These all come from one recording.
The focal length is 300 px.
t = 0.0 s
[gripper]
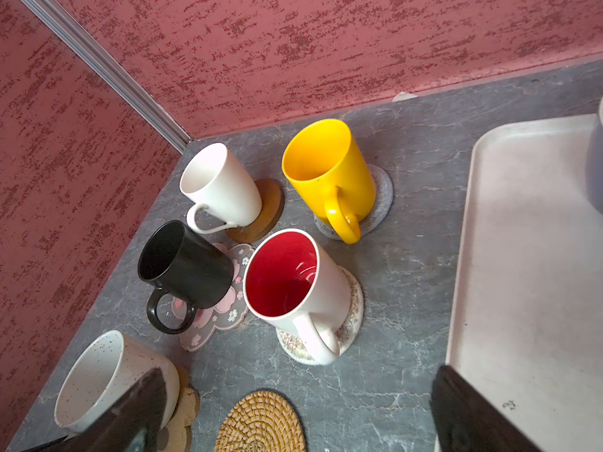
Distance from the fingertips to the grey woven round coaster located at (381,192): 304 millimetres.
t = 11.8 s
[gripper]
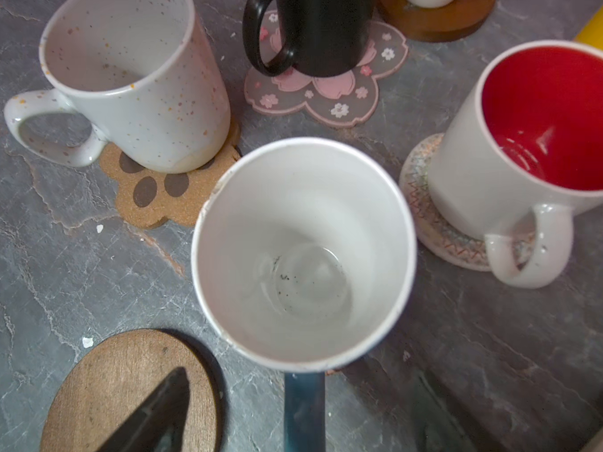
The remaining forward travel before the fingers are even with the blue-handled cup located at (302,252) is 116 millimetres.
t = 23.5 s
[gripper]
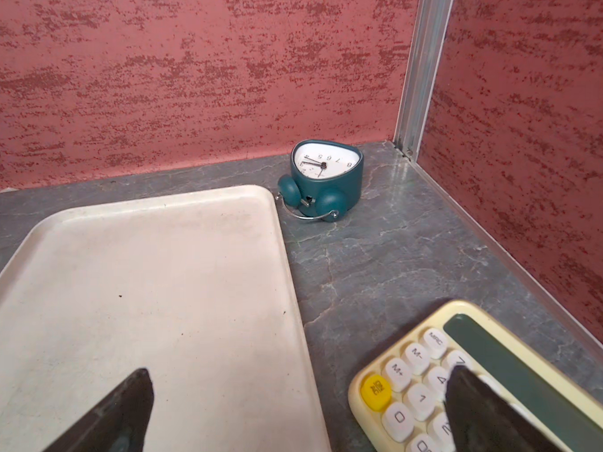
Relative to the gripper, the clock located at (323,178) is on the right.
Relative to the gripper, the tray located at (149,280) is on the left.
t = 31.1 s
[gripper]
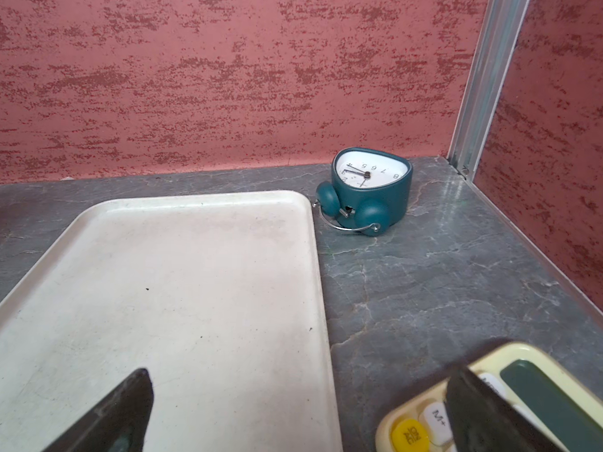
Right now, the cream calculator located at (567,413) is 171 millimetres from the gripper tips.
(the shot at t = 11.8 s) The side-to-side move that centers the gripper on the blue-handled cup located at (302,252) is 8 millimetres right.
